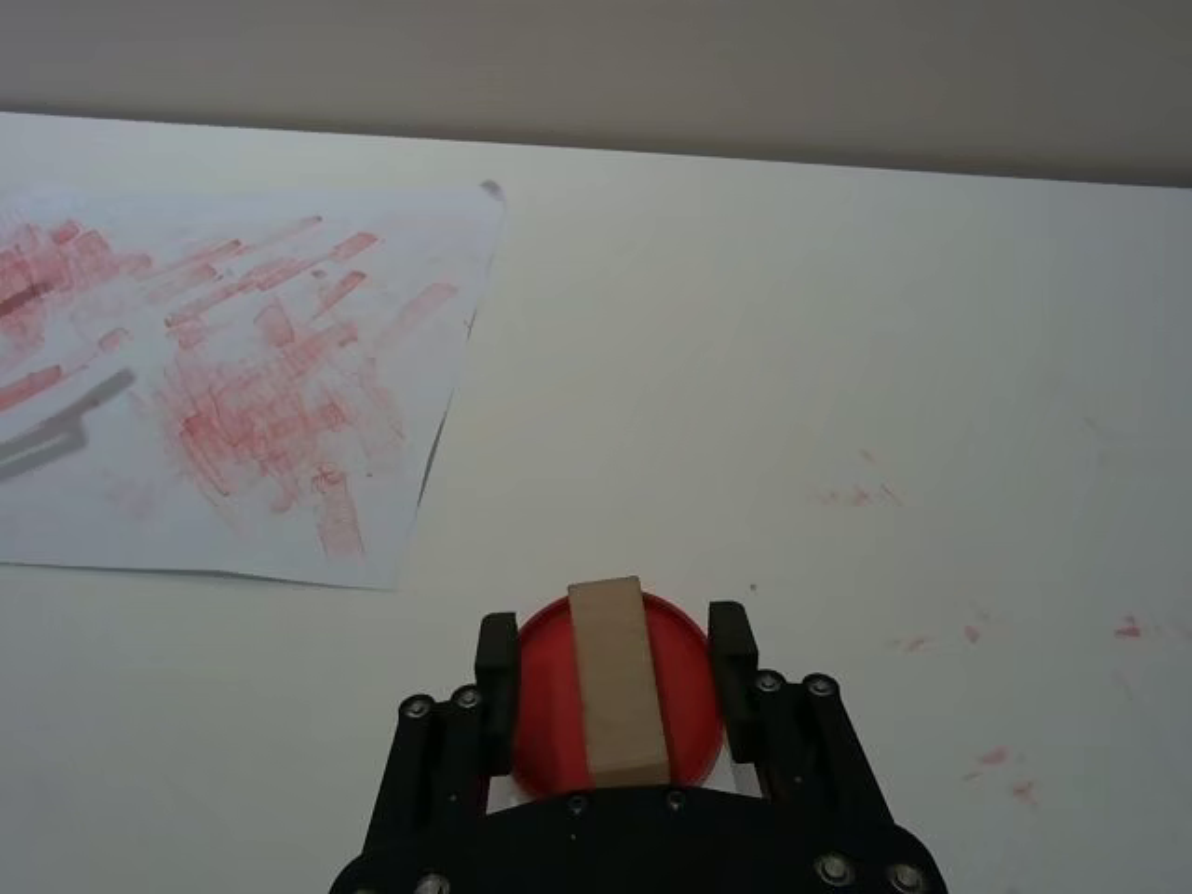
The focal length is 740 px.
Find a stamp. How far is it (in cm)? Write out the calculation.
Pixel: (623, 680)
Endpoints: (580, 688), (654, 679)
Apparent span = √((654 - 580)² + (688 - 679)²) = 75 px
Physical span ≈ 1.6 cm
Depth = focal length × physical span / apparent span = 740 × 1.6 / 75 = 15.8 cm
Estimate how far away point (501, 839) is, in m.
0.106
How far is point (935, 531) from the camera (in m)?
0.233
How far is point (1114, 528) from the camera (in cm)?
22.9
